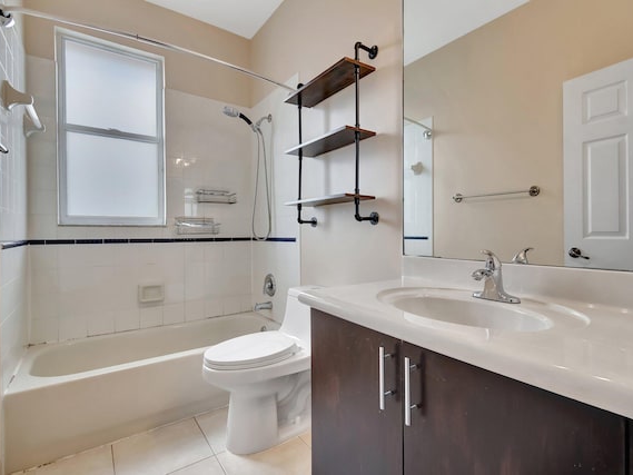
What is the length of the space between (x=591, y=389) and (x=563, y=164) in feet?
2.53

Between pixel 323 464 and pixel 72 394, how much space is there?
1236 millimetres

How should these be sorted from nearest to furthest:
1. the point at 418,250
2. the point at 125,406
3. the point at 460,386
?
the point at 460,386 < the point at 418,250 < the point at 125,406

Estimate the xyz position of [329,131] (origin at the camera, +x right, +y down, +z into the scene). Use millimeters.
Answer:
(73, -563, 1723)

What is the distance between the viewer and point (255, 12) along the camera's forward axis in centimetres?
238

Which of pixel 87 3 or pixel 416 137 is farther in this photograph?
pixel 87 3

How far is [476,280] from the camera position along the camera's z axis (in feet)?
3.55

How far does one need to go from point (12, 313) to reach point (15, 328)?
0.33ft

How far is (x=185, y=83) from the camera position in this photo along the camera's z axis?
2.43 meters

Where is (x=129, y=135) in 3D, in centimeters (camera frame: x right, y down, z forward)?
(-130, -71, 229)

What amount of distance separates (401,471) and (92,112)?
2.61m

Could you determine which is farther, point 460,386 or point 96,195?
point 96,195

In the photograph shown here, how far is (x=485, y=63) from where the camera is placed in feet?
3.85

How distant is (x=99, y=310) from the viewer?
2132 mm

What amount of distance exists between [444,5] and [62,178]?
91.1 inches

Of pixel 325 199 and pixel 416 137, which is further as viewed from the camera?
pixel 325 199

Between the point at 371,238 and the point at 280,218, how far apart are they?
3.01ft

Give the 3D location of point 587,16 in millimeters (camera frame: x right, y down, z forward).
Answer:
(780, -636, 909)

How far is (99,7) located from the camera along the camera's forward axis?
2.13 meters

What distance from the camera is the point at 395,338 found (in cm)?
77

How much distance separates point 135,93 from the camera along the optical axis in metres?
2.34

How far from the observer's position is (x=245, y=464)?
1.47 meters

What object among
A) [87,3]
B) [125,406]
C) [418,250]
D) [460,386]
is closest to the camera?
[460,386]
